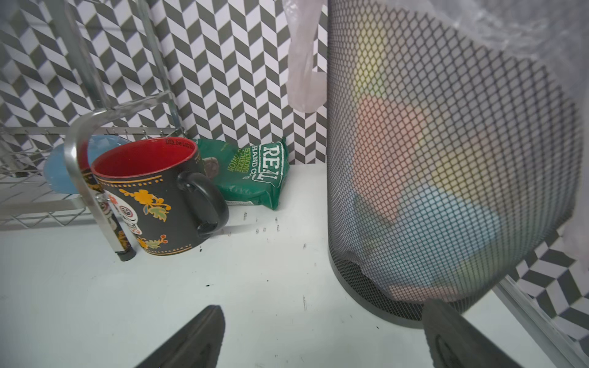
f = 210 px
Find the distance between the surface at (x=88, y=65) and the camera. I need it in cm. Roughly is fine. Answer: 21 cm
Quick one: the surface at (x=245, y=55) or the surface at (x=410, y=78), which is farther out from the camera? Answer: the surface at (x=245, y=55)
What depth does the camera see the surface at (x=471, y=165) at, in cm? Roughly is fine. Answer: 11 cm
